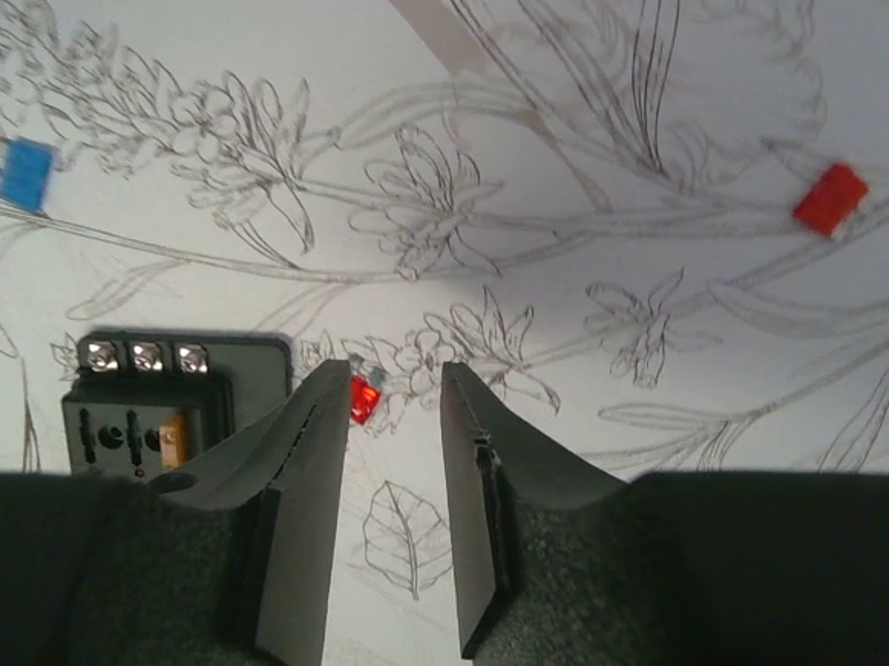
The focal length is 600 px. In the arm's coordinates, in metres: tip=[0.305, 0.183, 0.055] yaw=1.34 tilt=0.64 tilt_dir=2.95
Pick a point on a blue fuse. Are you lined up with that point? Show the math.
Blue fuse: pixel (25, 172)
Going straight down, the gripper lands at: (391, 323)
Error right in the picture ≈ -0.112 m
Error up in the picture ≈ 0.050 m
Picture right, in the arm's axes = (cos(yaw), sin(yaw)) = (cos(1.34), sin(1.34)) = (0.229, 0.973)
Picture up, in the arm's axes = (-sin(yaw), cos(yaw)) = (-0.973, 0.229)
Move = error right * picture right + error up * picture up = -0.112 * (0.229, 0.973) + 0.050 * (-0.973, 0.229) = (-0.074, -0.098) m
Target = tip + move = (0.305, 0.183) + (-0.074, -0.098) = (0.231, 0.085) m
Distance to move = sqrt((-0.074)^2 + (-0.098)^2) = 0.123 m
Lined up (within 0.02 m)? 0.123 >= 0.02, so no
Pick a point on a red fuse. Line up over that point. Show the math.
Red fuse: pixel (839, 192)
Going straight down, the gripper lands at: (391, 323)
Error right in the picture ≈ 0.133 m
Error up in the picture ≈ 0.042 m
Picture right, in the arm's axes = (cos(yaw), sin(yaw)) = (cos(1.34), sin(1.34)) = (0.229, 0.973)
Picture up, in the arm's axes = (-sin(yaw), cos(yaw)) = (-0.973, 0.229)
Move = error right * picture right + error up * picture up = 0.133 * (0.229, 0.973) + 0.042 * (-0.973, 0.229) = (-0.010, 0.139) m
Target = tip + move = (0.305, 0.183) + (-0.010, 0.139) = (0.295, 0.322) m
Distance to move = sqrt((-0.010)^2 + 0.139^2) = 0.139 m
Lined up before moving (within 0.02 m)? 0.139 >= 0.02, so no
